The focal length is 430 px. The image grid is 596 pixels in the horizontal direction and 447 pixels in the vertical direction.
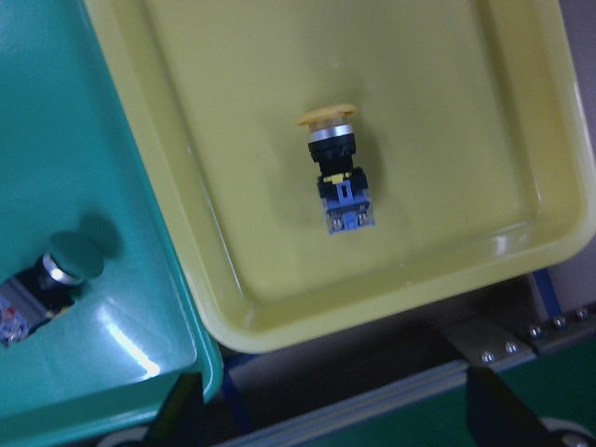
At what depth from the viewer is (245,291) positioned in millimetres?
299

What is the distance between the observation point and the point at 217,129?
0.288 meters

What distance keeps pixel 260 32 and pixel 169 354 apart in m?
0.230

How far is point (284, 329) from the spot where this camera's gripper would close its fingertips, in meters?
0.122

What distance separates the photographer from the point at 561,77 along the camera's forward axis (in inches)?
10.32

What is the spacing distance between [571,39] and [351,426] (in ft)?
0.946

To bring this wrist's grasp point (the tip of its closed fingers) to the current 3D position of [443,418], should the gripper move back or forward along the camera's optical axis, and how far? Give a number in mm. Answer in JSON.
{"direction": "forward", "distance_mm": 86}

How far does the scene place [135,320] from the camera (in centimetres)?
30.4

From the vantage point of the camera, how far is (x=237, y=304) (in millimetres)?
289

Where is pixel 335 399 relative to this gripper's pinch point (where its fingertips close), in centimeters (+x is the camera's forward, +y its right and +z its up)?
(15.7, 1.3, -7.1)

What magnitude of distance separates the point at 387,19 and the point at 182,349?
26.6 centimetres

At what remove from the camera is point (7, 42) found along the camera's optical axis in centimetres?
27.9

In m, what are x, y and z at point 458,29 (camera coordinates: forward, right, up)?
(0.283, 0.102, 0.126)

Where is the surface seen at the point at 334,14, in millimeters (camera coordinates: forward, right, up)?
(280, 20, 135)

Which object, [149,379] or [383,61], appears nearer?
[383,61]

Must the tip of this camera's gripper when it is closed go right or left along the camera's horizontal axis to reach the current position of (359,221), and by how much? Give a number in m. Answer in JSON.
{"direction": "right", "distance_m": 0.024}

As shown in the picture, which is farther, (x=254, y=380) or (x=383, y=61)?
(x=254, y=380)

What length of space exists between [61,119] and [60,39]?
0.169 ft

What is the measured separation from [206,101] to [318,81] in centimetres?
7.5

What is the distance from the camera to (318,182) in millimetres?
265

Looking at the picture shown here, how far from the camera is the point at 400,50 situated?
28.4cm

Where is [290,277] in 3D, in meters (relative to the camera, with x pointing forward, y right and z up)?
(0.302, -0.009, -0.040)

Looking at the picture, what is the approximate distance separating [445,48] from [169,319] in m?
0.264

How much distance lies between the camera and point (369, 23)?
28.1 centimetres
